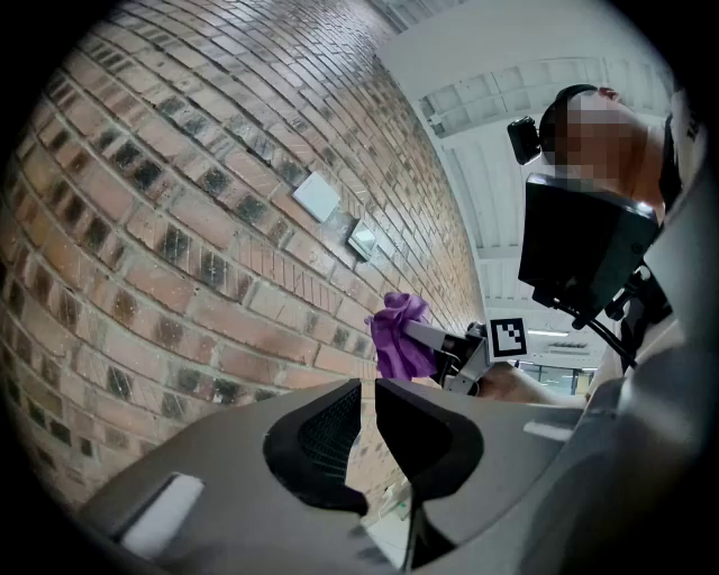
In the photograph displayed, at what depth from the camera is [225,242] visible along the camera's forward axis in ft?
0.752

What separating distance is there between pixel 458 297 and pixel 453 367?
1111 millimetres

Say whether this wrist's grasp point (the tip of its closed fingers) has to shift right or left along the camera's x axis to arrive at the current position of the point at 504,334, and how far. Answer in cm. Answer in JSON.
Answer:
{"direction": "right", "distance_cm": 18.4}

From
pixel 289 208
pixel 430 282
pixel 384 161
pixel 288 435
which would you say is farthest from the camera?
pixel 430 282

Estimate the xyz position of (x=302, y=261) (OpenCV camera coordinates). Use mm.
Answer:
(-118, -54, 331)

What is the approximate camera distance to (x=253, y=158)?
0.243m

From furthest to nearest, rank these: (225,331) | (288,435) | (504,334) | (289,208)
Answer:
(289,208) → (225,331) → (504,334) → (288,435)

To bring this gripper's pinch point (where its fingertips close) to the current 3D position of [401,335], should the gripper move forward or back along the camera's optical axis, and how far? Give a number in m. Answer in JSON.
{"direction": "forward", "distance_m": 0.160}

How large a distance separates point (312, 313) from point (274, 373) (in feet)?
0.468

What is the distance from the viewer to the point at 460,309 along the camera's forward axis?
1.188 metres

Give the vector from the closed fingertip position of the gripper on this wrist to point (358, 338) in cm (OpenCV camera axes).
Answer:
(-1.4, 8.5, 33.5)

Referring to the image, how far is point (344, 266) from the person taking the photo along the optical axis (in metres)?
0.406

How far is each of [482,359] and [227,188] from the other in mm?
470

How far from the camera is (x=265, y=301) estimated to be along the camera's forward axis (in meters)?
0.281

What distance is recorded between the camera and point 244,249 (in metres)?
0.253

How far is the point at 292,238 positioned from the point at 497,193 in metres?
1.843

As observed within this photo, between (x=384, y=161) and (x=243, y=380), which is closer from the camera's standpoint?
(x=243, y=380)

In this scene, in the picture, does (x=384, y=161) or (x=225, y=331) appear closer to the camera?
(x=225, y=331)

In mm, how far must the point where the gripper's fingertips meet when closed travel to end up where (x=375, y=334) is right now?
156

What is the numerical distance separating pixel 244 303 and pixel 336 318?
202mm

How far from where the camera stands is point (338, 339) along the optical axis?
0.398m

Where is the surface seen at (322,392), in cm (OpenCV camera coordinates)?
(-2.1, 5.8, 8.3)

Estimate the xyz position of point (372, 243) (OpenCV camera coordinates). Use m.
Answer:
(0.032, -0.124, 0.464)

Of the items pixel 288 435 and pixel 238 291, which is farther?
pixel 238 291

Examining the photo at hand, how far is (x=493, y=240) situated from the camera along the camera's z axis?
5.457ft

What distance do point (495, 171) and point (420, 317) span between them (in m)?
1.681

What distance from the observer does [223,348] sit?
22.7 cm
